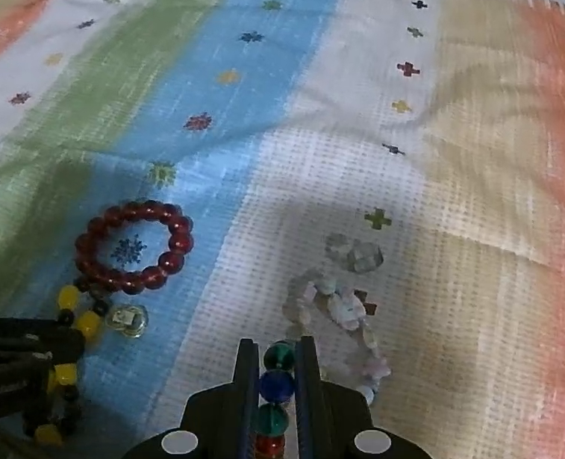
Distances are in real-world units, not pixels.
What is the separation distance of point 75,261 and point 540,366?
28.1cm

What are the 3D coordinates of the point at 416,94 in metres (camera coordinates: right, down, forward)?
(0.104, -0.106, 0.338)

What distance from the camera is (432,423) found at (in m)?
0.204

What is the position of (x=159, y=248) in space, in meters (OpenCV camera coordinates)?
(-0.074, 0.011, 0.269)

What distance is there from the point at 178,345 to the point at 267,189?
111 mm

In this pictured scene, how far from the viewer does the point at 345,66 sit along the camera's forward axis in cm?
36.1

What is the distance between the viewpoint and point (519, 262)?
250 mm

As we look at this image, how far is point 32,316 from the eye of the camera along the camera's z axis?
9.63 inches

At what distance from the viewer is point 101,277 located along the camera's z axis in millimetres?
260

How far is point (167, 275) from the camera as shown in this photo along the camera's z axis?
259 mm

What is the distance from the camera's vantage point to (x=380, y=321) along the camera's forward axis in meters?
0.236

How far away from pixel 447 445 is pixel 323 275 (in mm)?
114

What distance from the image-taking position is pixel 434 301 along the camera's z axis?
0.789ft

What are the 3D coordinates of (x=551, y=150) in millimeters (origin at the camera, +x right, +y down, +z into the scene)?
(203, -61, 301)

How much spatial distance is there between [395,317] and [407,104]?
0.173m

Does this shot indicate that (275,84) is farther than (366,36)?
No

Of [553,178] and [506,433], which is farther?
[553,178]

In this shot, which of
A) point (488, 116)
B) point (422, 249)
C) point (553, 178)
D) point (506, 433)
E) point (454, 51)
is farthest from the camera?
point (454, 51)

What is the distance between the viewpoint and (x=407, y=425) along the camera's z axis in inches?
8.03

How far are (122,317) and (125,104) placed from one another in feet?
0.603

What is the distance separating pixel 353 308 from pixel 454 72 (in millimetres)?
237

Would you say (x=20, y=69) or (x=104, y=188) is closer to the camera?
(x=104, y=188)

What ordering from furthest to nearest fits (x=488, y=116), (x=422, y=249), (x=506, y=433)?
(x=488, y=116) > (x=422, y=249) > (x=506, y=433)
